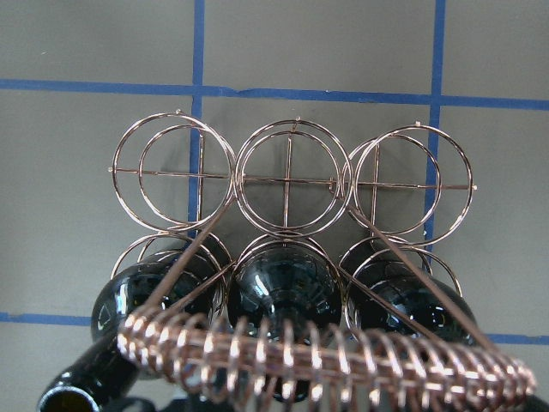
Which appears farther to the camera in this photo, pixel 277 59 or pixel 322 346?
pixel 277 59

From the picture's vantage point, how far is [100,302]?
9.47 inches

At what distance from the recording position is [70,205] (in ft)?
1.323

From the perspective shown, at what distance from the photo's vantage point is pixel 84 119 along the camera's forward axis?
39.8cm

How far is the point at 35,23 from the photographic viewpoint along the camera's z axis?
1.286 ft

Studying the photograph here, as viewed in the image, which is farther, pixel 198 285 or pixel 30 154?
pixel 30 154

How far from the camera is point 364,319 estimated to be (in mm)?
266

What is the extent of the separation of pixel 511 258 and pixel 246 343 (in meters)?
0.376

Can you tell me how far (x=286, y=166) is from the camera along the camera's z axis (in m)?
0.398

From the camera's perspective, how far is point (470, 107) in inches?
15.45

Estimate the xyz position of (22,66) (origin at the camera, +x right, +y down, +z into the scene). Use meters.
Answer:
(-0.258, -0.137, 0.395)

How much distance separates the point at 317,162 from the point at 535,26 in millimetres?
252

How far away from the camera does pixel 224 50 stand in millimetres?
391

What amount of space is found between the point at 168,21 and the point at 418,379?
1.271 feet

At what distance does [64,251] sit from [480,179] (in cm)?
42.9

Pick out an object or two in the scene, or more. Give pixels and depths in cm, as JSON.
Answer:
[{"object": "coil handle", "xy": [327, 360], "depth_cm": 11.5}]

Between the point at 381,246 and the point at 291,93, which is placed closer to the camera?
the point at 381,246

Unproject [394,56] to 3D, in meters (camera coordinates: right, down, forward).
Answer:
(0.113, -0.145, 0.390)
